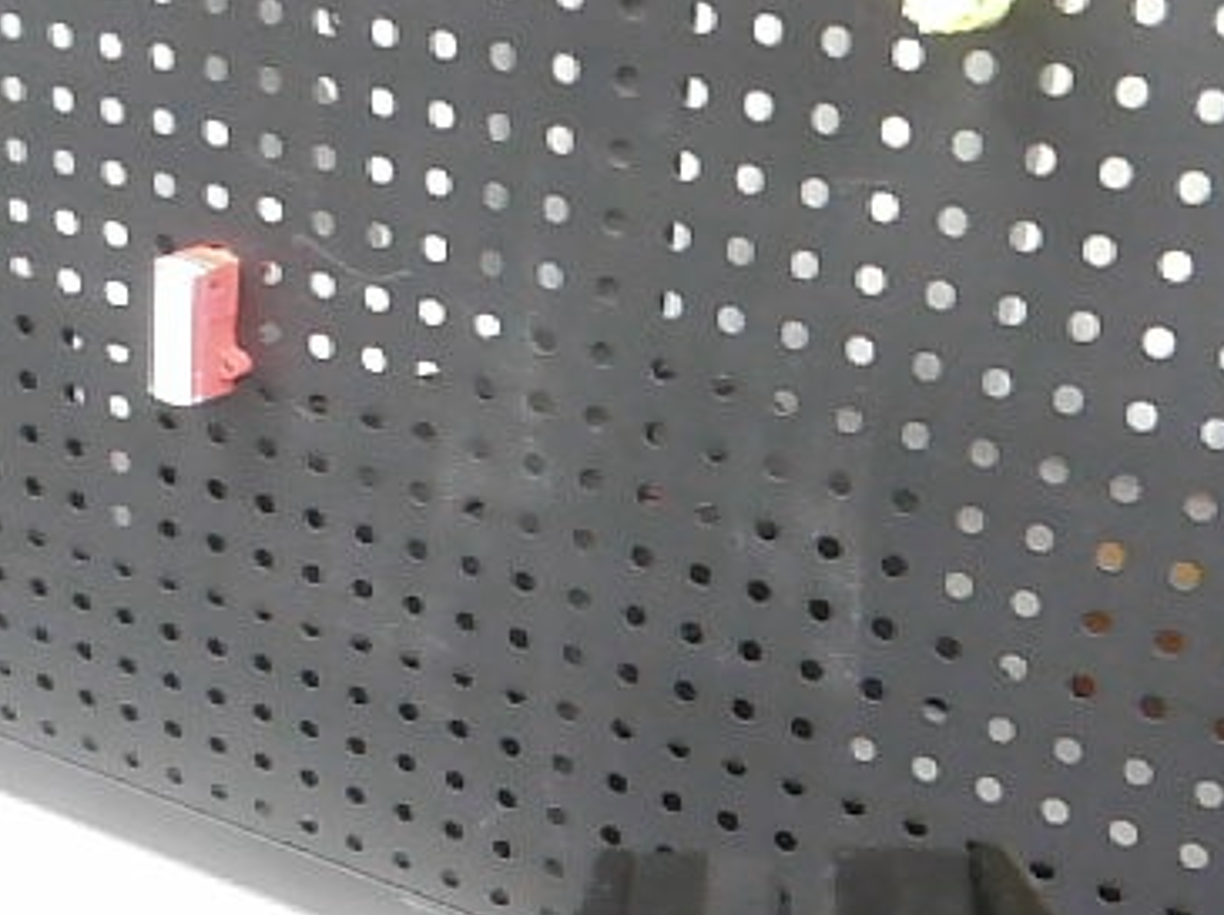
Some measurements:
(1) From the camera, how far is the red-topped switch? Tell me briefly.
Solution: Approximately 418 mm.
